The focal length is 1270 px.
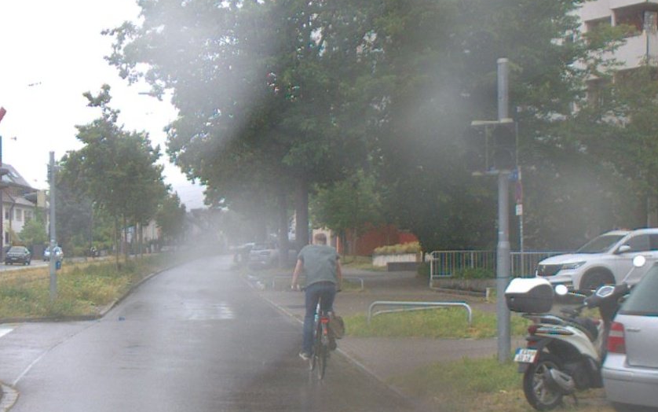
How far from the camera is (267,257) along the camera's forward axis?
63496 millimetres

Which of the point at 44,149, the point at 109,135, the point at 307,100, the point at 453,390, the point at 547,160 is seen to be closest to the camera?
the point at 453,390

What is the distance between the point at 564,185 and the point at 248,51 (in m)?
12.3

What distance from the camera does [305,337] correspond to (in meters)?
14.9

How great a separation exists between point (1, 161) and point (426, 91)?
21.8 metres

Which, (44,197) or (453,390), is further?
(44,197)

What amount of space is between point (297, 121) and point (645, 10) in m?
23.0

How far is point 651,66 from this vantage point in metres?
53.8

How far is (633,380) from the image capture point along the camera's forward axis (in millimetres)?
9396

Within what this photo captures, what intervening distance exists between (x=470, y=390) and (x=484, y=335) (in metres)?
7.05

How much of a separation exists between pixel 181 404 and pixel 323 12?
1243 inches

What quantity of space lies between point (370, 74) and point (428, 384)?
28.9 m

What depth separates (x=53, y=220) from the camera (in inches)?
1187

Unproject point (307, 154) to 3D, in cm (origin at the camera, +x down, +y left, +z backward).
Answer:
(-161, 72, -4199)

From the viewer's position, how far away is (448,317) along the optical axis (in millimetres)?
22627

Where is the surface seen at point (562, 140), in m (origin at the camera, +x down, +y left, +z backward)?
(-2.01, -7.52, -42.11)

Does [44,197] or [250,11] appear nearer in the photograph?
[44,197]

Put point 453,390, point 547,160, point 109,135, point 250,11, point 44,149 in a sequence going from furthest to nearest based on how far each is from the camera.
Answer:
point 109,135, point 547,160, point 250,11, point 44,149, point 453,390

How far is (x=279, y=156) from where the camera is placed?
151ft

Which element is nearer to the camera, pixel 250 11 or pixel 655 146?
pixel 250 11

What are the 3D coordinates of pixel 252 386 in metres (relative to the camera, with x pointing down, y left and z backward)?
(1.97, 0.87, -14.50)

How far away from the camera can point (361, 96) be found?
4378 cm

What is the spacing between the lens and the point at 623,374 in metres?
9.45
